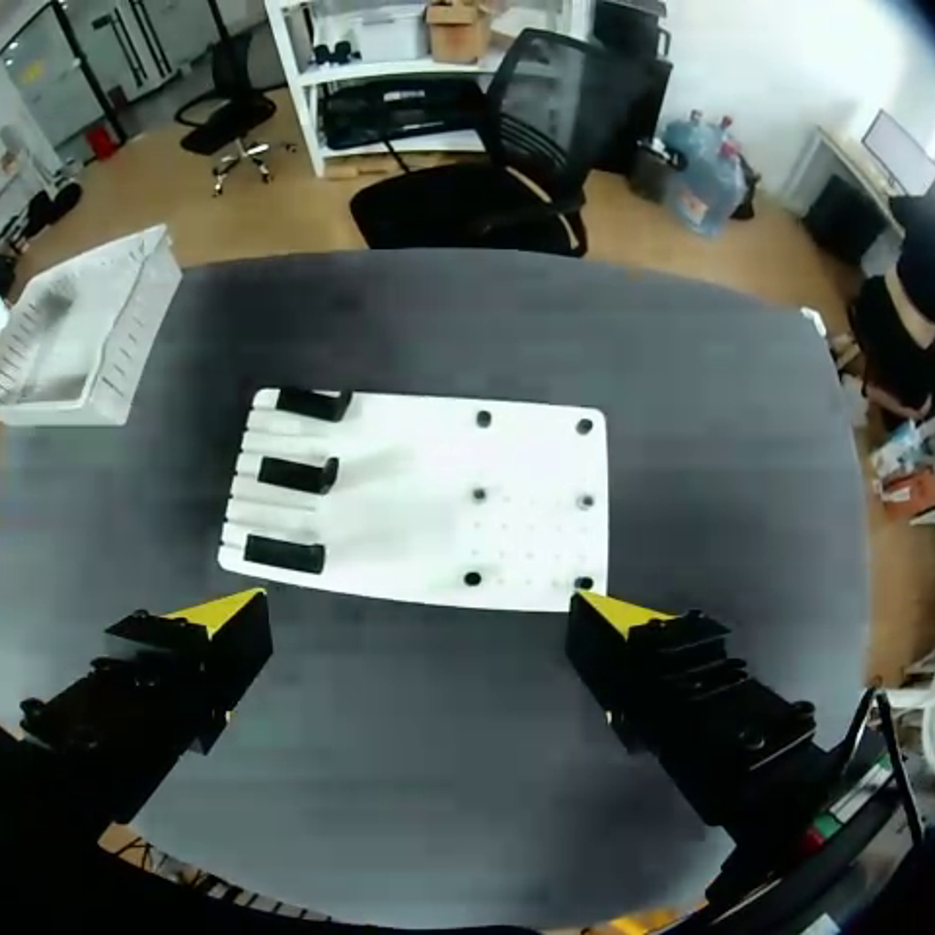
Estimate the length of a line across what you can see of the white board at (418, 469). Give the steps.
Actual size ≈ 15.6 cm
Opposite edges: (411, 600), (423, 397)
Apparent size = √((423 − 411)² + (600 − 397)²) = 203 px
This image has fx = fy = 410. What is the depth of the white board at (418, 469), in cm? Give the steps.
Depth = focal length × actual size ÷ apparent size = 410 × 15.6 ÷ 203 = 31.5 cm
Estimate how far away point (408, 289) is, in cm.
38.2
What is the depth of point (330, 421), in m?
0.327
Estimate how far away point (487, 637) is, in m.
0.270
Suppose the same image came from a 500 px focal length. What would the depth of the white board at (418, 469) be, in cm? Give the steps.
Depth = focal length × actual size ÷ apparent size = 500 × 15.6 ÷ 203 = 38.4 cm
